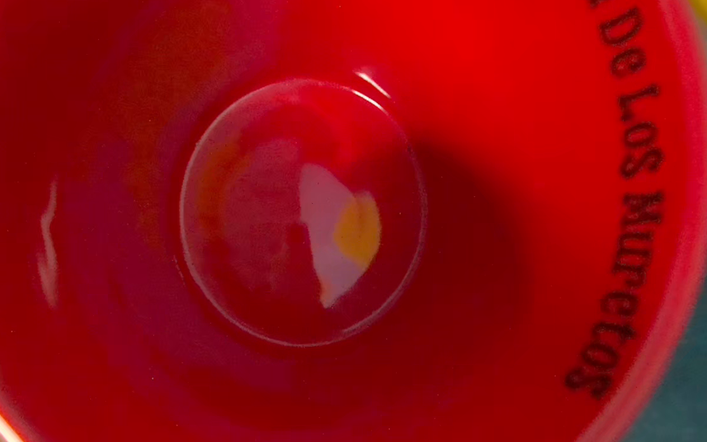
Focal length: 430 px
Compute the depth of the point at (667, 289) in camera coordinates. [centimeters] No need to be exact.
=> About 6 cm
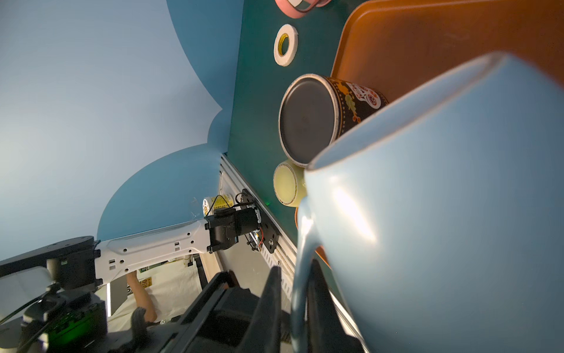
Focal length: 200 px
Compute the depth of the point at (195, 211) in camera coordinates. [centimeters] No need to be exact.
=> About 82 cm
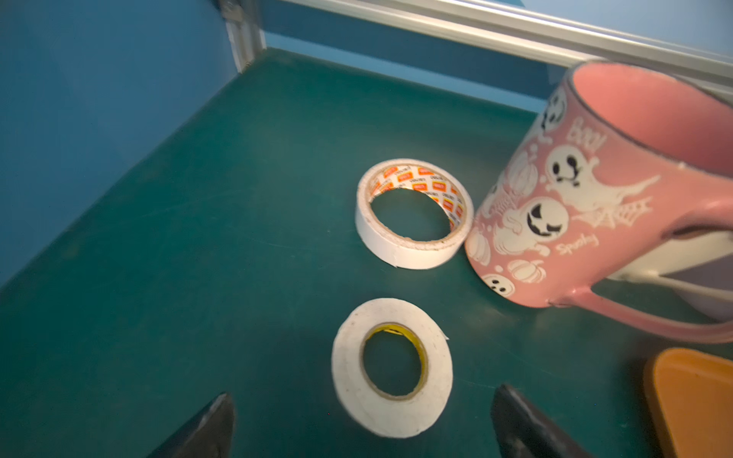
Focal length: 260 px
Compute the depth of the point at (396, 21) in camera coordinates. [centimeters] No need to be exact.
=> About 29 cm
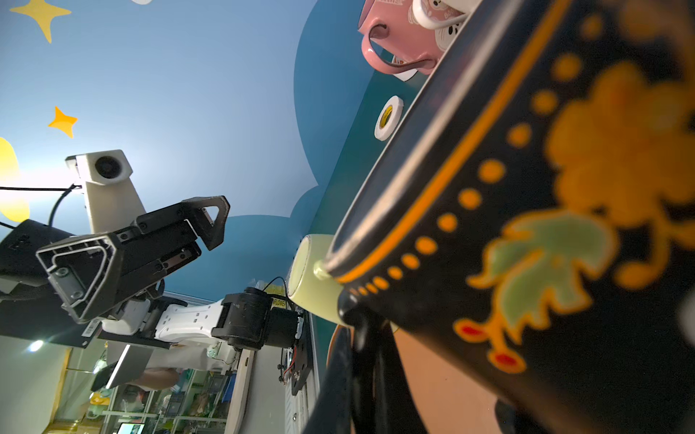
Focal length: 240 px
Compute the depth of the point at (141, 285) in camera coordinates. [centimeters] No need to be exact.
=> About 23 cm
